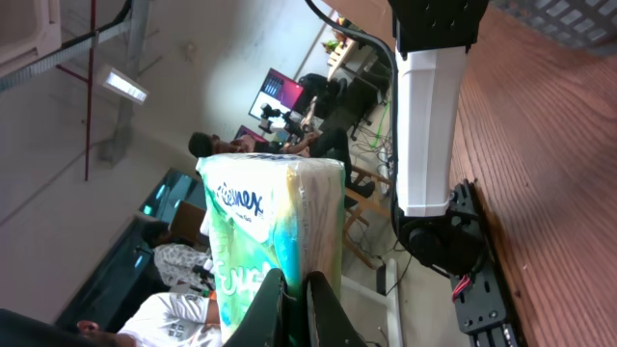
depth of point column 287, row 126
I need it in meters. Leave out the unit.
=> 2.738
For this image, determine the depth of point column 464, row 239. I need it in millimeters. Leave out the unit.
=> 423
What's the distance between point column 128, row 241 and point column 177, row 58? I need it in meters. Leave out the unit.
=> 2.462
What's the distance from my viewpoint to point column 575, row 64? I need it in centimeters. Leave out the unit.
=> 47.9
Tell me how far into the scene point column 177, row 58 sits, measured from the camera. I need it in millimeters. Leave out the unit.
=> 4011
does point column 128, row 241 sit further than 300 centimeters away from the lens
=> Yes.
